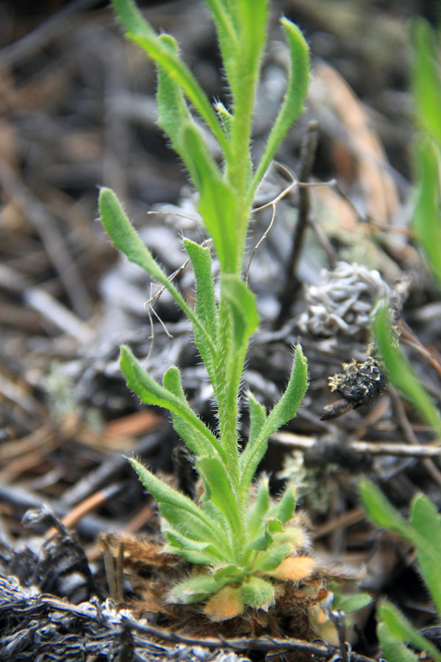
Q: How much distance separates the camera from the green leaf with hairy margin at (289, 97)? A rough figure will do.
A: Approximately 13 cm.
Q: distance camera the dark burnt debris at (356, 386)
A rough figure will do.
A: Approximately 14 cm.
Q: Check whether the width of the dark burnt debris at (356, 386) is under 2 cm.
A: Yes.
